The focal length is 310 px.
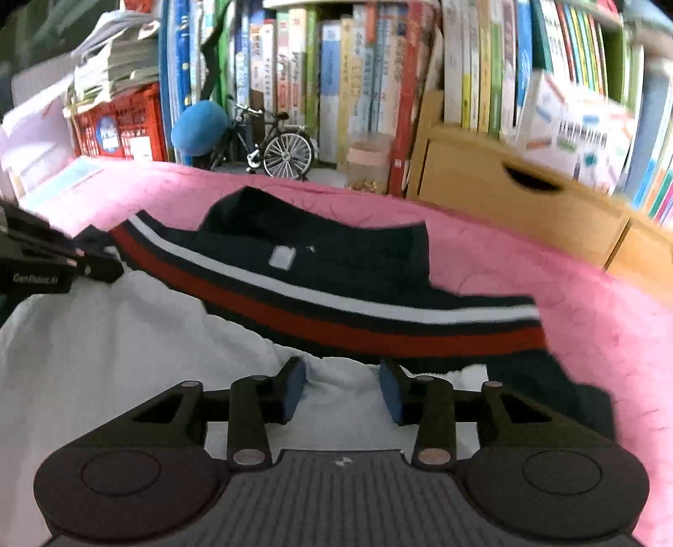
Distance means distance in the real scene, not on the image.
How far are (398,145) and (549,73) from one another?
0.216m

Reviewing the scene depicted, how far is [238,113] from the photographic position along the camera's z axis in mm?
384

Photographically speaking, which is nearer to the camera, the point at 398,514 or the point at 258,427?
the point at 398,514

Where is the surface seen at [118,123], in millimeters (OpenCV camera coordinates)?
(-365, -264, 389)

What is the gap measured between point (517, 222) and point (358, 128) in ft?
0.720

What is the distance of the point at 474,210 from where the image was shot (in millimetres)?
348

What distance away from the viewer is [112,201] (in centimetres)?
40.7

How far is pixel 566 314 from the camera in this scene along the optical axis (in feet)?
0.972

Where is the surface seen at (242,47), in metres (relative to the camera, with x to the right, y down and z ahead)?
(-0.128, -0.304, 0.322)

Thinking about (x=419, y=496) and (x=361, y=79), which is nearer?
(x=419, y=496)

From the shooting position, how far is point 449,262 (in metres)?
0.338

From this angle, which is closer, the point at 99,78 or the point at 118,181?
the point at 99,78

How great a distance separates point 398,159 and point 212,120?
255 millimetres

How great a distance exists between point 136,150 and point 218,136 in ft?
0.560

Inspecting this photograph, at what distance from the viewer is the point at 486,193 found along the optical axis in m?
0.330

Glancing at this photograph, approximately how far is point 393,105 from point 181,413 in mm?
366

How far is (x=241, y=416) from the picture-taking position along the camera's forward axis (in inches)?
2.80

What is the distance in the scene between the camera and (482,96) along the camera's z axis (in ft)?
1.031

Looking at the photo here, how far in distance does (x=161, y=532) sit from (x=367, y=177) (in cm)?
39.6

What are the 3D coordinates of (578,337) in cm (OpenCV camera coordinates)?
(24.9, 5.6, 27.4)

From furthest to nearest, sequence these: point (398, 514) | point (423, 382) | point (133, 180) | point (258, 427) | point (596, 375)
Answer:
point (133, 180)
point (596, 375)
point (423, 382)
point (258, 427)
point (398, 514)

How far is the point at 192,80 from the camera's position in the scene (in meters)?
0.345

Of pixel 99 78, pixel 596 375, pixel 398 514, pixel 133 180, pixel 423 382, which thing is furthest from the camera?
pixel 133 180
